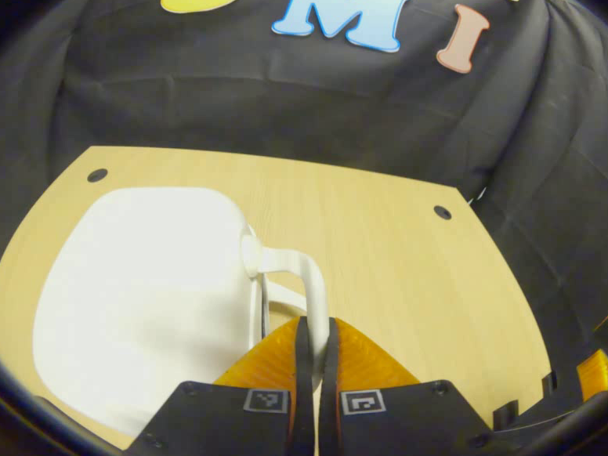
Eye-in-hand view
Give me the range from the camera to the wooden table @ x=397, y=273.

0.458 m from the camera.

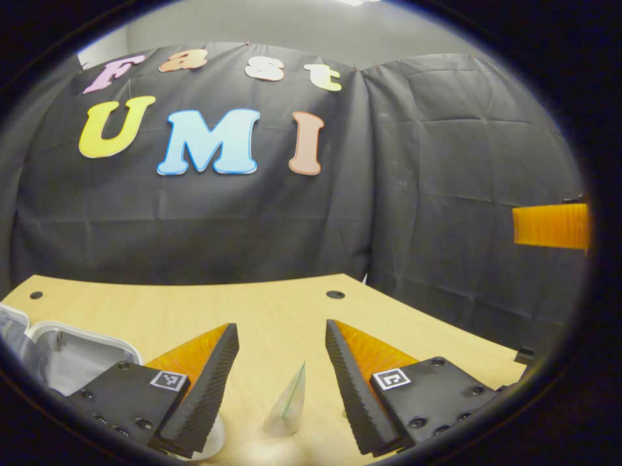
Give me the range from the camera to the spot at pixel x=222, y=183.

0.664 m from the camera.

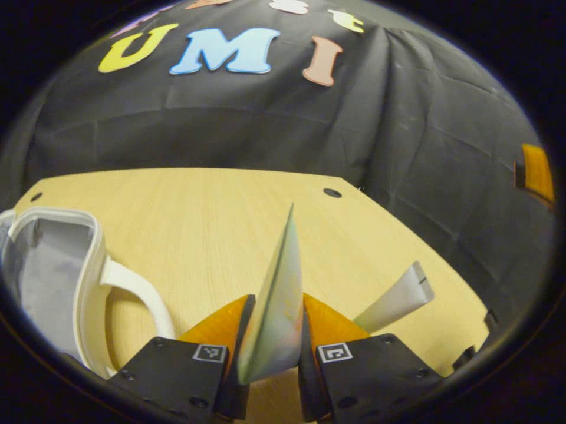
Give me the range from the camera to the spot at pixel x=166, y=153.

0.581 m from the camera.

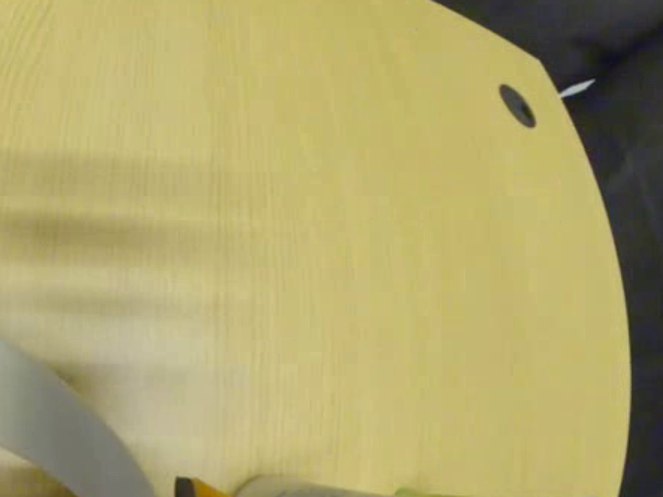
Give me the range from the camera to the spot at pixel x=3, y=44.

0.193 m from the camera.

